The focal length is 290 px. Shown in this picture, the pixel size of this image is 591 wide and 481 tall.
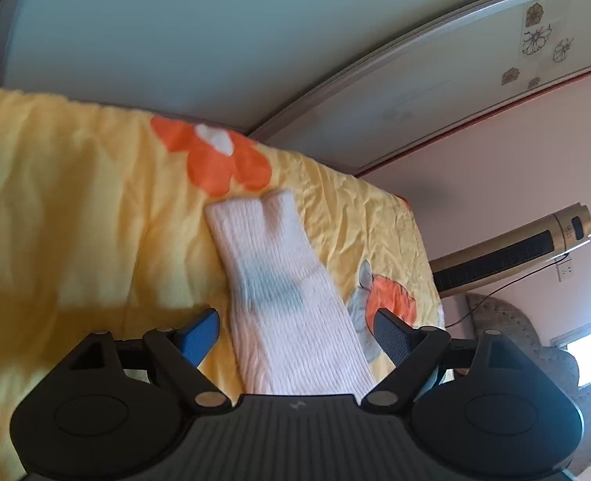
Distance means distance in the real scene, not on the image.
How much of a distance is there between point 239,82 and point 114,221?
572mm

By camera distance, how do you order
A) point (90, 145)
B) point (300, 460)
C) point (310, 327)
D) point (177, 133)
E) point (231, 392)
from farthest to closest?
point (310, 327), point (177, 133), point (231, 392), point (90, 145), point (300, 460)

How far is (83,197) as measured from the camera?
0.102 m

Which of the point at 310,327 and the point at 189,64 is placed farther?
the point at 189,64

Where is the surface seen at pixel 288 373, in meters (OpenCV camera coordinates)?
(-0.005, 0.080, 0.164)

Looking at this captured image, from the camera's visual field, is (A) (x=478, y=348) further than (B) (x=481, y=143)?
No

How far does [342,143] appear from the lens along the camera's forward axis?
102.5cm

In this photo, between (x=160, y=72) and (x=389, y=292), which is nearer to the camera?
(x=389, y=292)

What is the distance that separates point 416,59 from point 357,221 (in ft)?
1.842

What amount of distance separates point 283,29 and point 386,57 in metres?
0.254

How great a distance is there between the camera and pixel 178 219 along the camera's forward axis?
144 mm

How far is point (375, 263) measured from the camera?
337 millimetres

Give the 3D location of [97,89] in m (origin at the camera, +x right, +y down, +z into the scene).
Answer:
(-0.377, -0.289, 0.411)

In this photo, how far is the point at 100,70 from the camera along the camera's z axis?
0.371 meters

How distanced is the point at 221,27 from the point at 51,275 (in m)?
0.498

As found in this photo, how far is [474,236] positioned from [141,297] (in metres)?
1.348

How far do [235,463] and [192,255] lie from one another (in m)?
0.117

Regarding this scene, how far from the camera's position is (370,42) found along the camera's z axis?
536 mm

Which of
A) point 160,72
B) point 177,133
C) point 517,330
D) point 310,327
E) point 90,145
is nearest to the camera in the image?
point 90,145

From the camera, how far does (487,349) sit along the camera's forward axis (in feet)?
0.245

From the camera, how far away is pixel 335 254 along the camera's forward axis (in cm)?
25.8

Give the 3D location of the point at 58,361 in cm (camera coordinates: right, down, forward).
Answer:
(-8.8, 4.4, 7.5)

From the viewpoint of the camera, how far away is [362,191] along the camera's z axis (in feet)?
1.225
